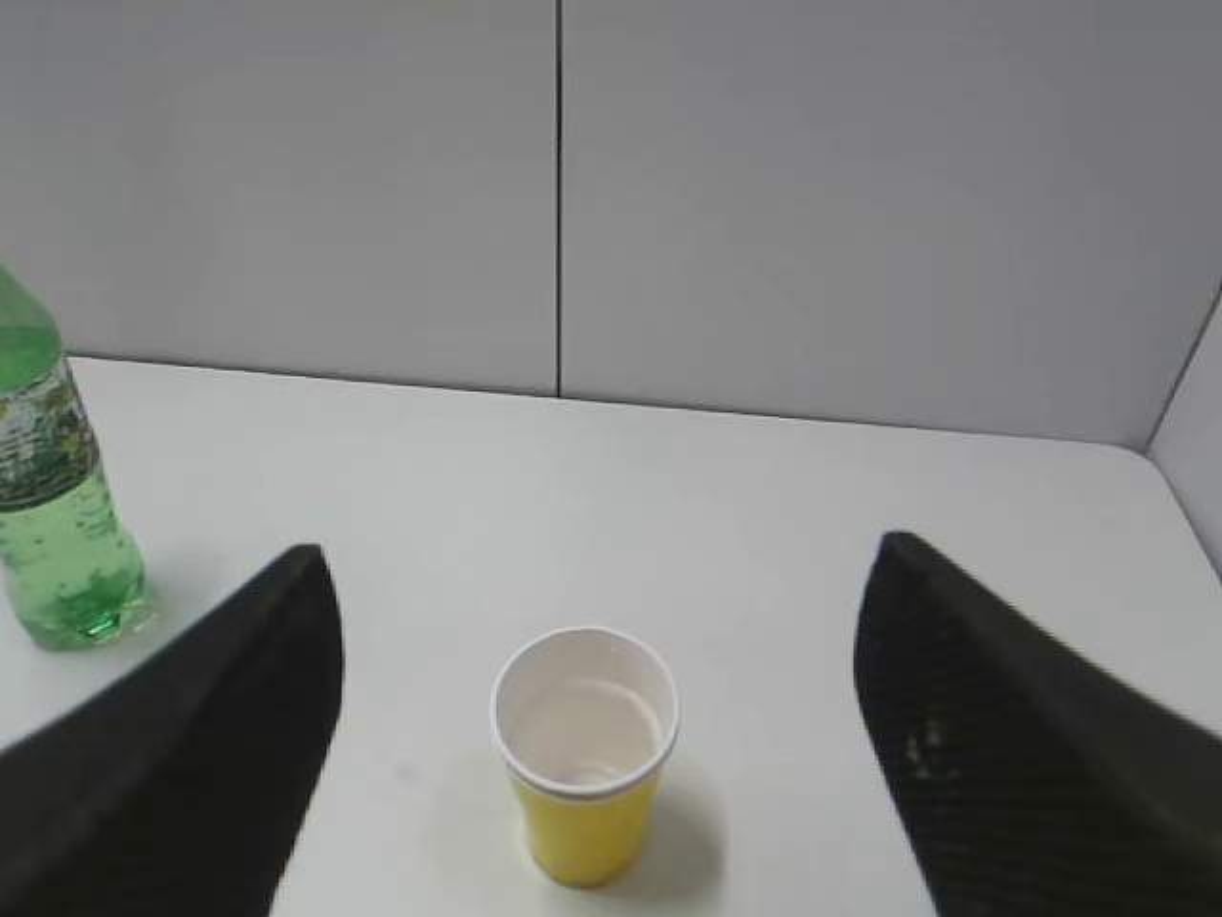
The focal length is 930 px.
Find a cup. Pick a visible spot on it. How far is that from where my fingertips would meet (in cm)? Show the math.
Where the fingertips would meet: pixel (606, 620), depth ≈ 12.1 cm
Cup: pixel (583, 765), depth ≈ 40.3 cm
Forward = object depth - fingertip depth = 40.3 - 12.1 = 28.2 cm
Right of the fingertips ≈ -1.2 cm
Down from the fingertips ≈ 12.1 cm
Straight-line distance = sqrt(forward^2 + right^2 + down^2) = sqrt(28.2^2 + (-1.2)^2 + 12.1^2) = 30.7 cm
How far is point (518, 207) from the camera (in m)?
0.561
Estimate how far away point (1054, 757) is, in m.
0.079
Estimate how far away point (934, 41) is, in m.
0.477
